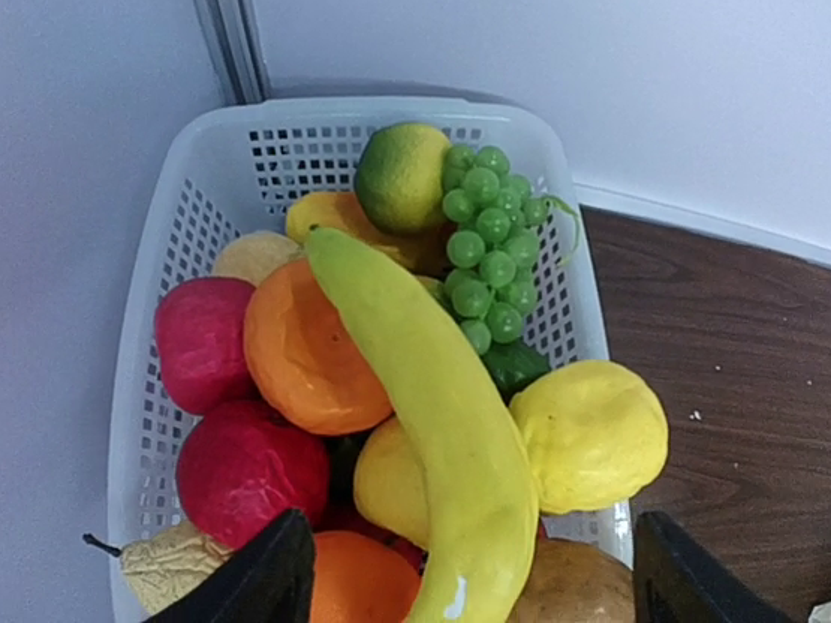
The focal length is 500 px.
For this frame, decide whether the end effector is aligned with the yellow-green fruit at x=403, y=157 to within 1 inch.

No.

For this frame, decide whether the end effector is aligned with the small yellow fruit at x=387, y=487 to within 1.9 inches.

No.

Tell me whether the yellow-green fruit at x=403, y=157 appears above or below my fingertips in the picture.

Above.

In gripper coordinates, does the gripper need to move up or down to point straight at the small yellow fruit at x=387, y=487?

down

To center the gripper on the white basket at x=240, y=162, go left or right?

left

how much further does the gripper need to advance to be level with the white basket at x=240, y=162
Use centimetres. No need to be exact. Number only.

27

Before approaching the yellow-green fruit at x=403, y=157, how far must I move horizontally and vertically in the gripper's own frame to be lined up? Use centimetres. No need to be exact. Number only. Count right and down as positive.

[-4, -3]

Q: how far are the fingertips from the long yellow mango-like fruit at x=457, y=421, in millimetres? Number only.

51

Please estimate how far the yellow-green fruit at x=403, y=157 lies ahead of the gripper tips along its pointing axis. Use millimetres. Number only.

226

